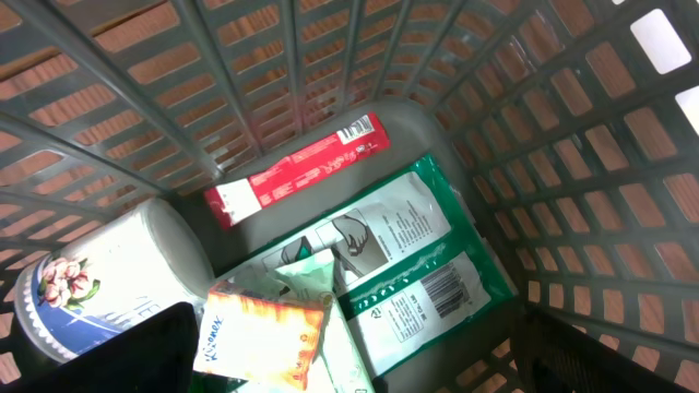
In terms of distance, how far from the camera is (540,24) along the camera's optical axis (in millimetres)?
182

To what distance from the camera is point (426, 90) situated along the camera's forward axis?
0.941 ft

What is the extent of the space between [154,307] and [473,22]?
254mm

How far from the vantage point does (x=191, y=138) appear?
0.655 feet

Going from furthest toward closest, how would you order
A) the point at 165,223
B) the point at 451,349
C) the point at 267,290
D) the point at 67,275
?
the point at 451,349 → the point at 267,290 → the point at 165,223 → the point at 67,275

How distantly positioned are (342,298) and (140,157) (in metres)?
0.172

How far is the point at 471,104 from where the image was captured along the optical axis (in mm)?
259

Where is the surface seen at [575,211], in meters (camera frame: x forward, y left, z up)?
(0.228, -0.144, -0.009)

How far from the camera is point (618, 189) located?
0.635 feet

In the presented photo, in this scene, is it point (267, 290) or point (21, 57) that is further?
point (267, 290)

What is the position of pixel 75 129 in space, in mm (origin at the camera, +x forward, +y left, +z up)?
(141, 111, 27)

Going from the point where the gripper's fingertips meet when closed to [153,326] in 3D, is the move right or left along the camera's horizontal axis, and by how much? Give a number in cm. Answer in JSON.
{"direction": "left", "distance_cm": 4.3}

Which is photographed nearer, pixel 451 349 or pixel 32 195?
pixel 32 195

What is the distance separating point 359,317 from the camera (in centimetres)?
27.9

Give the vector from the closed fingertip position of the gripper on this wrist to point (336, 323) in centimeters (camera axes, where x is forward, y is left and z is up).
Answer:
(16.1, 1.0, -5.8)

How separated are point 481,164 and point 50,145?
268 mm

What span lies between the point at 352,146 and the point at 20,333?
27.6 centimetres

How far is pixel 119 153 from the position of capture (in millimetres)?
174

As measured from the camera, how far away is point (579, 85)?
0.597 feet

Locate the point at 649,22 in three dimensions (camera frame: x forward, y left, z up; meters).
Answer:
(0.144, -0.122, 0.072)

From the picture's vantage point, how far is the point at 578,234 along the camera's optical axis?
0.234 metres

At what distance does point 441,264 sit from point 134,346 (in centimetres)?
25.2

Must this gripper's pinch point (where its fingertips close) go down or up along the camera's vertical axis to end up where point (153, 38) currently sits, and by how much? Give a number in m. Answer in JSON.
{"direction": "up", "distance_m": 0.089}

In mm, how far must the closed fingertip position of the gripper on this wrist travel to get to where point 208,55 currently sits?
119

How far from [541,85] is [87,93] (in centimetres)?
21.9

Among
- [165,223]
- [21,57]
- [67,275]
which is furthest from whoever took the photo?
[165,223]

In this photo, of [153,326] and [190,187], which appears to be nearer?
[153,326]
